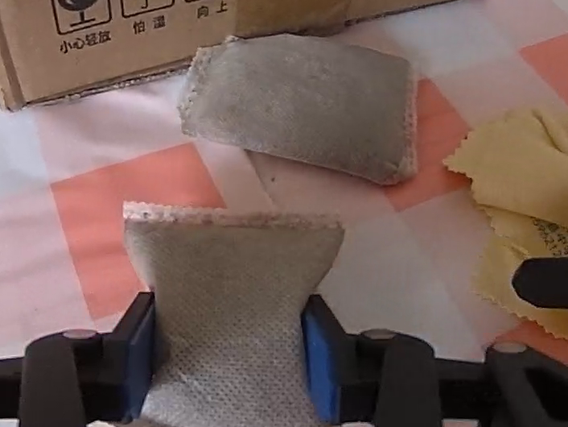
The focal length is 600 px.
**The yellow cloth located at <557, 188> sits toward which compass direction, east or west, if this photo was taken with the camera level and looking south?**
west

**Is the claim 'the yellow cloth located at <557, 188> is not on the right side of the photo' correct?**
no

